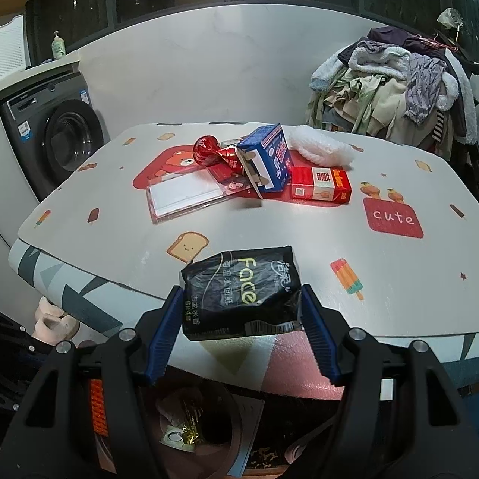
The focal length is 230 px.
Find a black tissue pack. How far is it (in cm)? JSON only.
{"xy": [240, 293], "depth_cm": 11.4}
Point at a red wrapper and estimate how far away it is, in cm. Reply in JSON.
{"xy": [209, 148], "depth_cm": 35.1}
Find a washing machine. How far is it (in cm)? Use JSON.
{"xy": [55, 140], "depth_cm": 80.7}
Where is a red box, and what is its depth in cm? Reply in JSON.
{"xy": [320, 185], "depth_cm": 30.3}
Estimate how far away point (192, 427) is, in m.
0.36
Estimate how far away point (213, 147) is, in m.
0.36
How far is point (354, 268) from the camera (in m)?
0.23
